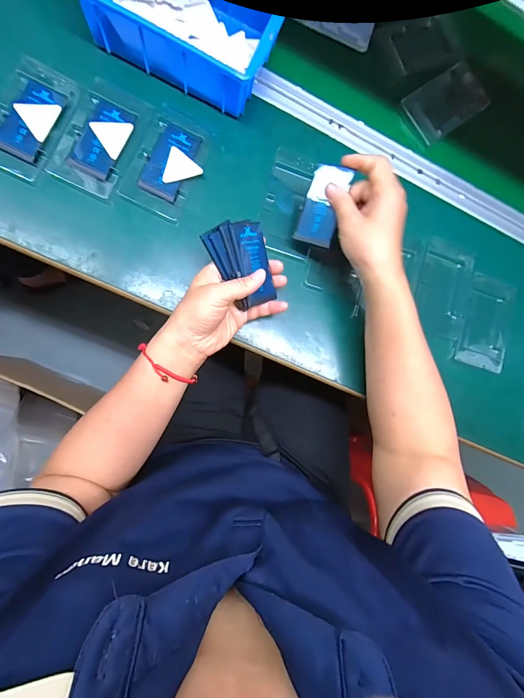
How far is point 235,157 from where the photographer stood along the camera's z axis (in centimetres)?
38.8

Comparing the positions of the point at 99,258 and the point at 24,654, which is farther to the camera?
the point at 99,258

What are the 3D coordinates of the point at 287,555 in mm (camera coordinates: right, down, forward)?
(19, 159, 247)

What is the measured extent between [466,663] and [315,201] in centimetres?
39.3

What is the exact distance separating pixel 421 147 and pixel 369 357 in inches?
12.67

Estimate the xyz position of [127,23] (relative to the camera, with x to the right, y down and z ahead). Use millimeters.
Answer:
(-137, -334, 328)

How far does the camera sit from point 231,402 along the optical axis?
58.3 centimetres

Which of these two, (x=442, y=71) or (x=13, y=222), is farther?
(x=442, y=71)

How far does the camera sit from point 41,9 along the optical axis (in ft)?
1.210

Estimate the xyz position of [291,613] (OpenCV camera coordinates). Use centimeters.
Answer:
(1.7, 15.6, 18.9)

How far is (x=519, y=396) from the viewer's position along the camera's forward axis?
0.453 metres

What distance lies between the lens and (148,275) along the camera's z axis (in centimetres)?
37.1

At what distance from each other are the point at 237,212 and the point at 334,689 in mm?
411

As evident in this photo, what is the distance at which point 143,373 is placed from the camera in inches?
12.77

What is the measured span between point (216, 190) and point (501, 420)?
1.614ft

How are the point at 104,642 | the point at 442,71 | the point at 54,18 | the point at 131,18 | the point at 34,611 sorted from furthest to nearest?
the point at 442,71 > the point at 54,18 > the point at 131,18 > the point at 34,611 > the point at 104,642

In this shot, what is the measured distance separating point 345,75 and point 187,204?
30.4cm

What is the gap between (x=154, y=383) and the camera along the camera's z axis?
0.325m

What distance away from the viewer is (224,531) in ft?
0.855

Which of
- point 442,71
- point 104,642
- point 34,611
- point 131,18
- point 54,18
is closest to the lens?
point 104,642

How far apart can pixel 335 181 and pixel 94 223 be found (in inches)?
10.78

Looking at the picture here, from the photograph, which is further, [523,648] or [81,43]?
[81,43]

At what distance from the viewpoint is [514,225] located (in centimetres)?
46.9
